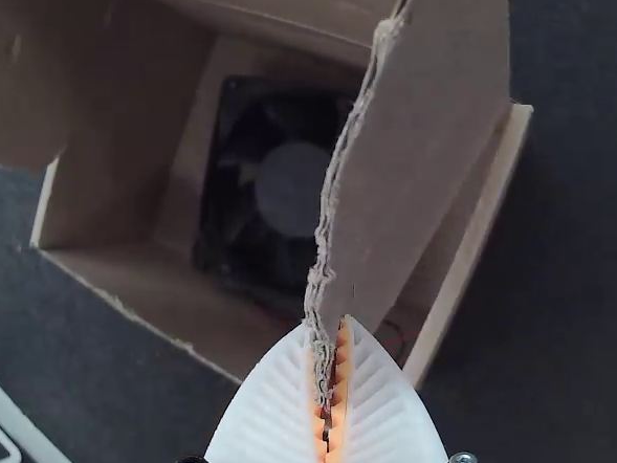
Between pixel (x=381, y=375) and pixel (x=117, y=414), the lens is nearest to pixel (x=381, y=375).
In this image, the depth of pixel (x=191, y=247) is roughly 30.1 cm.
In camera coordinates, pixel (x=161, y=182) has a depth of 29.9 cm.
